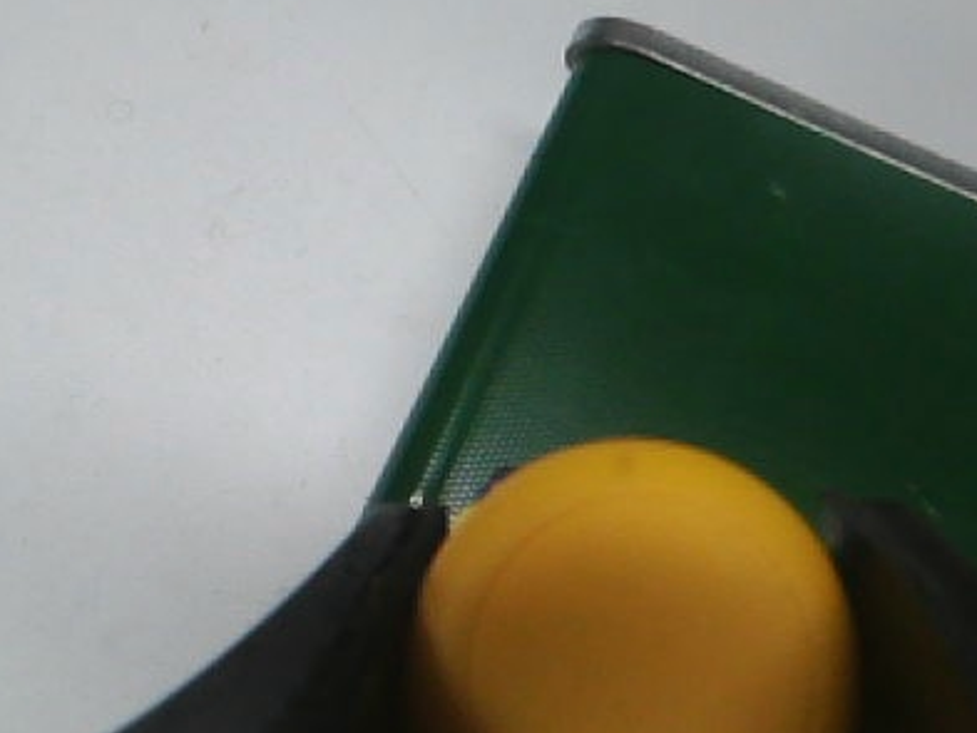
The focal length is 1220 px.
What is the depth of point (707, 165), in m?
0.196
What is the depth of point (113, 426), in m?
0.240
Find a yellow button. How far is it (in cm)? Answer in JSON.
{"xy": [635, 642], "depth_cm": 10.2}
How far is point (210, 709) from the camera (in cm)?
8.1
